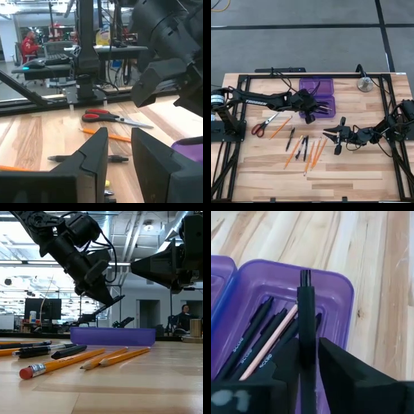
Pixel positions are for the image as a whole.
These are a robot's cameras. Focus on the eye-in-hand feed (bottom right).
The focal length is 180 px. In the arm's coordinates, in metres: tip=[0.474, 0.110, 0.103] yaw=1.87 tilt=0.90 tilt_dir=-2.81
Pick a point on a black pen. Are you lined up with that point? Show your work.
Black pen: at (306, 307)
Spot straight below the gripper: (310, 346)
Error right in the picture ≈ -0.002 m
Error up in the picture ≈ 0.013 m
Picture right, in the arm's axes = (cos(yaw), sin(yaw)) = (cos(1.87), sin(1.87)) = (-0.295, 0.956)
Picture up, in the arm's axes = (-sin(yaw), cos(yaw)) = (-0.956, -0.295)
Move = error right × picture right + error up × picture up = -0.002 × (-0.295, 0.956) + 0.013 × (-0.956, -0.295) = (-0.012, -0.006) m
Goal = tip + move = (0.474, 0.110) + (-0.012, -0.006) = (0.462, 0.104) m
Distance to move = √((-0.012)² + (-0.006)²) = 0.013 m
Lined up (within 0.02 m)? 0.013 < 0.02, so yes
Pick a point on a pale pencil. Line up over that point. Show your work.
Pale pencil: at (275, 335)
Spot straight below the gripper: (310, 346)
Error right in the picture ≈ -0.035 m
Error up in the picture ≈ 0.046 m
Picture right, in the arm's axes = (cos(yaw), sin(yaw)) = (cos(1.87), sin(1.87)) = (-0.295, 0.956)
Picture up, in the arm's axes = (-sin(yaw), cos(yaw)) = (-0.956, -0.295)
Move = error right × picture right + error up × picture up = -0.035 × (-0.295, 0.956) + 0.046 × (-0.956, -0.295) = (-0.034, -0.047) m
Goal = tip + move = (0.474, 0.110) + (-0.034, -0.047) = (0.440, 0.063) m
Distance to move = √((-0.034)² + (-0.047)²) = 0.058 m
Already lined up (within 0.02 m)? 0.058 ≥ 0.02, so no
